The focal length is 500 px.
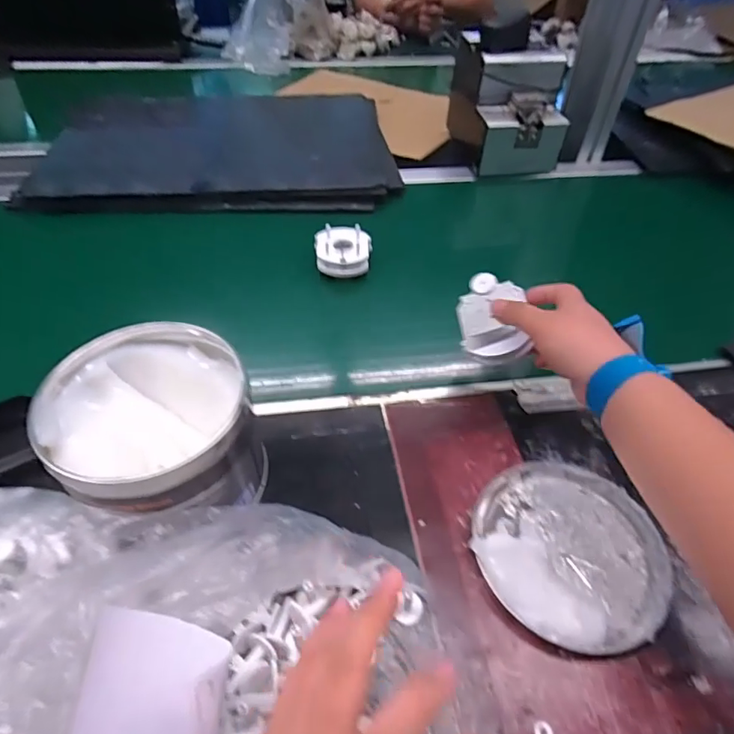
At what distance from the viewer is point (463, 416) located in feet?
1.409

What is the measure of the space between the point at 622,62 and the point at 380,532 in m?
0.736

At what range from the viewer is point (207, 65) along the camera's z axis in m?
1.119

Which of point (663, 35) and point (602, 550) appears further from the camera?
point (663, 35)

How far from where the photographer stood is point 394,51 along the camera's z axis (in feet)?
4.160

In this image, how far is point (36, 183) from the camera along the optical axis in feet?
2.135

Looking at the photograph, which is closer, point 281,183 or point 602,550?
point 602,550

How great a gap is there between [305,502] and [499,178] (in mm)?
605

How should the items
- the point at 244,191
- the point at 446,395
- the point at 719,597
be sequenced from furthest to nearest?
the point at 244,191 → the point at 446,395 → the point at 719,597

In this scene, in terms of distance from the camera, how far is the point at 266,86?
44.42 inches

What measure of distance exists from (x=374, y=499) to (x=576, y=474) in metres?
0.159

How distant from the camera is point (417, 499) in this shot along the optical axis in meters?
0.376

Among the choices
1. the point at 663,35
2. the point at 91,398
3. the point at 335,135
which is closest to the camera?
the point at 91,398

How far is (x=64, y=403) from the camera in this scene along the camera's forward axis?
13.00 inches

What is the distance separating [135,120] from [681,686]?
38.50 inches

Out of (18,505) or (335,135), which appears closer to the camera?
(18,505)

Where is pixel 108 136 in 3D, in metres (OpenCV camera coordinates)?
(-0.400, -0.356, 0.771)

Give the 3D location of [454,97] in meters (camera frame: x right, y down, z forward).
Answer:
(0.141, -0.436, 0.807)

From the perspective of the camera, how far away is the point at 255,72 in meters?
1.085

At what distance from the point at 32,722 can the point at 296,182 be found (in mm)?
611

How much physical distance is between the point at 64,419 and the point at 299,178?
1.549ft

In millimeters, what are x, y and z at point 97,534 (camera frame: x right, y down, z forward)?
(-155, 97, 288)

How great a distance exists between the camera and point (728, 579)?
26.5cm
